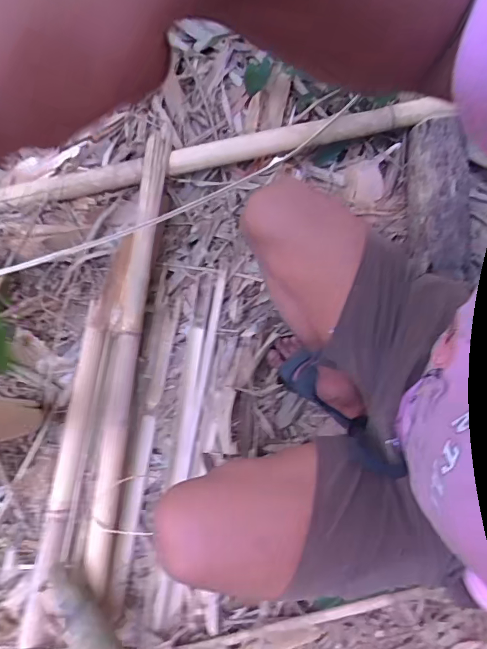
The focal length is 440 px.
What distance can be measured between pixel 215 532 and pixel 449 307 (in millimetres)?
393

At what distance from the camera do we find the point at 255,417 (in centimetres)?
87.0

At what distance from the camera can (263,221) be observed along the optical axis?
23.70 inches

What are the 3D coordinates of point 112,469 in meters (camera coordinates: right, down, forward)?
(-0.238, 0.263, 0.791)

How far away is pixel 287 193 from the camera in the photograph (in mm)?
603

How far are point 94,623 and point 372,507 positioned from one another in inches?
20.43

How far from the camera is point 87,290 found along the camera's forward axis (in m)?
0.927

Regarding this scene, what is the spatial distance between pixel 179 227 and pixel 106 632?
0.773m

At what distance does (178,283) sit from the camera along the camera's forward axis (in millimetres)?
951

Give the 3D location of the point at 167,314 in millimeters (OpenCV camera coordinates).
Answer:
(-159, -20, 923)

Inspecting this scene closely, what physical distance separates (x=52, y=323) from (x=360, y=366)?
0.628 metres

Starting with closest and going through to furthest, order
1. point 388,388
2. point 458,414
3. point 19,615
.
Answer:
point 458,414 < point 388,388 < point 19,615

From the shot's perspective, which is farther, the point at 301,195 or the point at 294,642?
the point at 294,642

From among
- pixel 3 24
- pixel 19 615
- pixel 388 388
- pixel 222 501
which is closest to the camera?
pixel 3 24

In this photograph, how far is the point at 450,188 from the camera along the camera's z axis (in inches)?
31.55

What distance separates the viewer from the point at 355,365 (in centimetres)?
65.4

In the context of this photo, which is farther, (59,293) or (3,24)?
(59,293)

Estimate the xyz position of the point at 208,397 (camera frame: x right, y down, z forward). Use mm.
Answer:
(-70, 145, 872)

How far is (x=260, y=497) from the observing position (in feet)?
1.636

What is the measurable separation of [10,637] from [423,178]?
115.9 centimetres

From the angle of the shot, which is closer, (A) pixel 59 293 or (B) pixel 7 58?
(B) pixel 7 58

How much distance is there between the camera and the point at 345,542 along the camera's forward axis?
0.481 meters

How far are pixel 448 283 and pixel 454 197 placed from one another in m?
0.298
